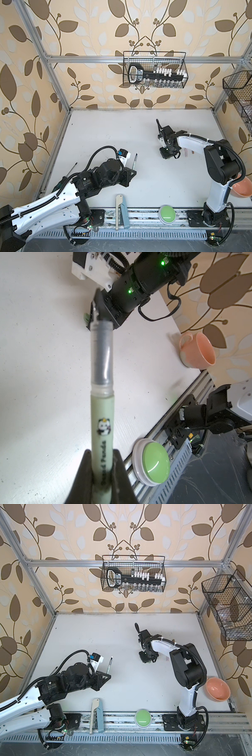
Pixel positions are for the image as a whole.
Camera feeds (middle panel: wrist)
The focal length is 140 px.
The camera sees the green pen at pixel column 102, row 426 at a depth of 65 mm.
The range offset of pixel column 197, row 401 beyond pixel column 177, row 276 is 318 mm.
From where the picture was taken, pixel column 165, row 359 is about 506 mm away.
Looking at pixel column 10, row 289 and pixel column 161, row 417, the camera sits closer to pixel column 10, row 289.
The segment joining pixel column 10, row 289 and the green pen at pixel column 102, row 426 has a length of 328 mm.
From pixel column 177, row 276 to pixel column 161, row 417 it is 310 mm.
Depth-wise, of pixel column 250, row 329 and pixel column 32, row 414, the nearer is pixel column 32, row 414.
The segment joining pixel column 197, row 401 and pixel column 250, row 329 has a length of 304 mm.
